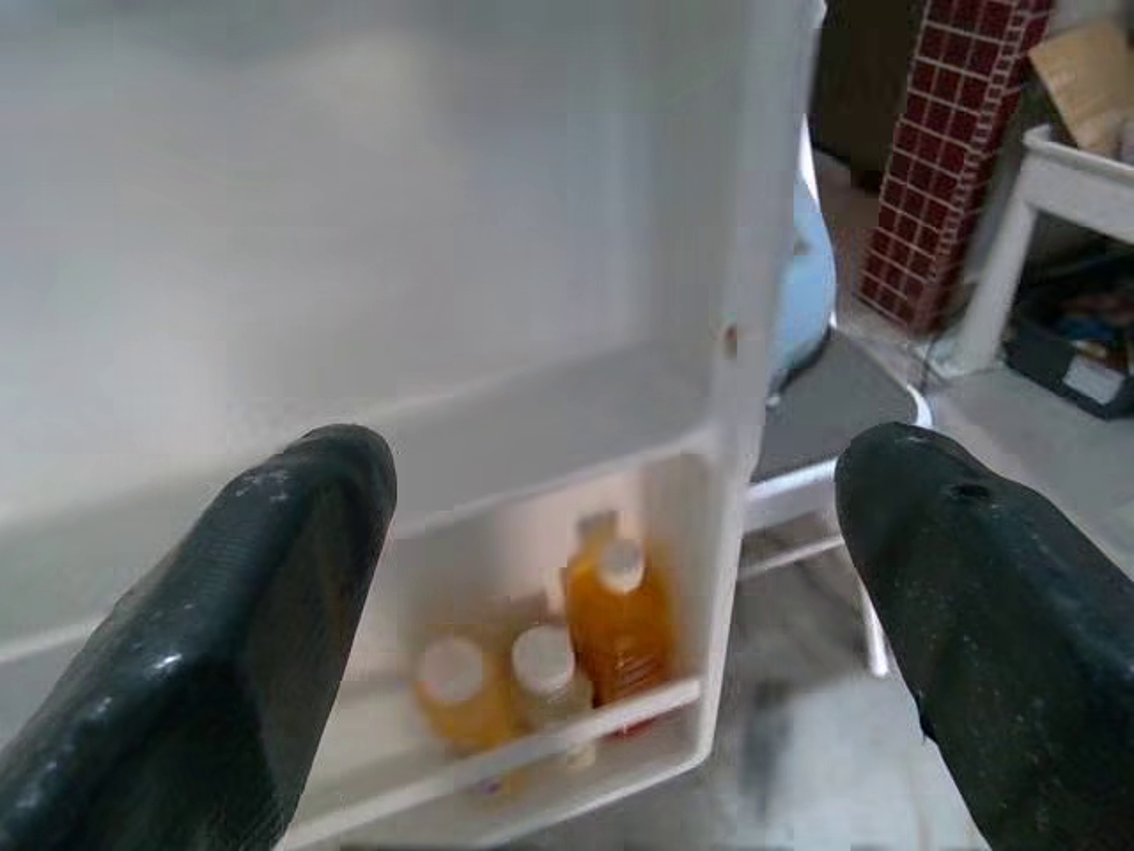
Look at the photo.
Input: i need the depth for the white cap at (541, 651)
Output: 48.2 cm
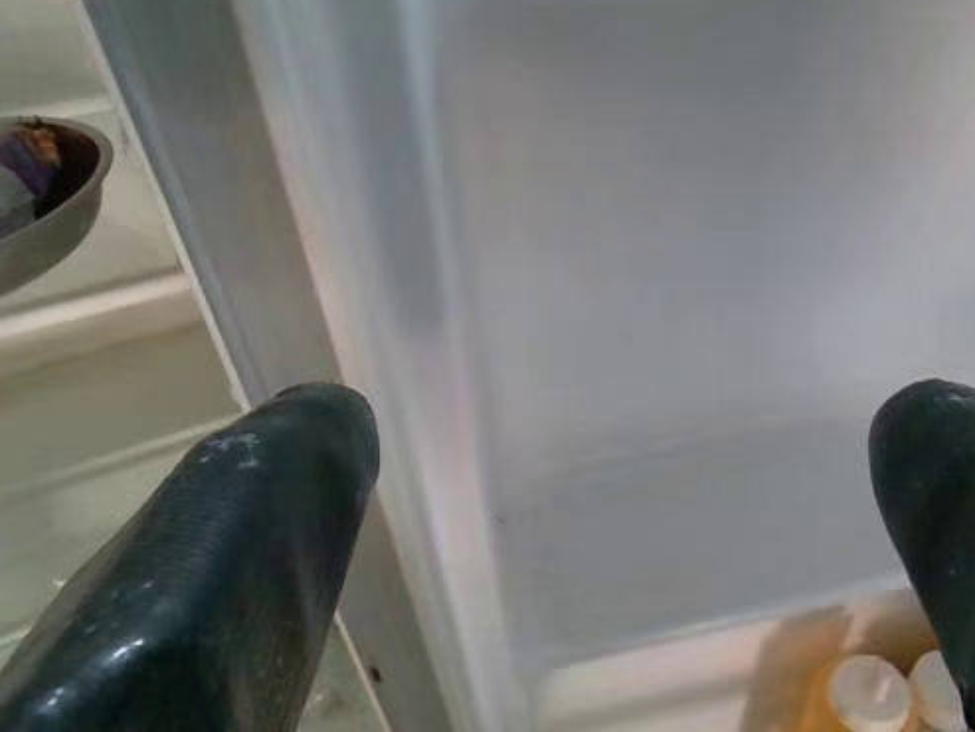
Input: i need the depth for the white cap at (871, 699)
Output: 42.1 cm
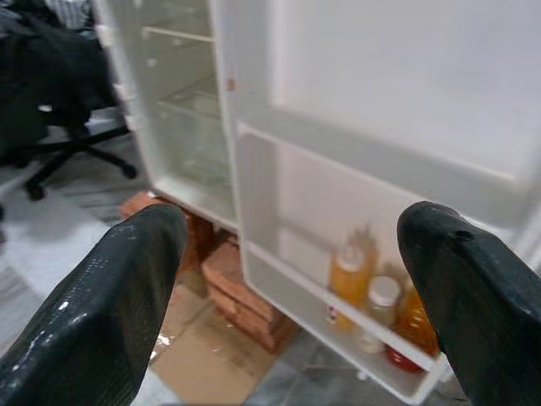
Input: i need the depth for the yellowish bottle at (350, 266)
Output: 48.2 cm
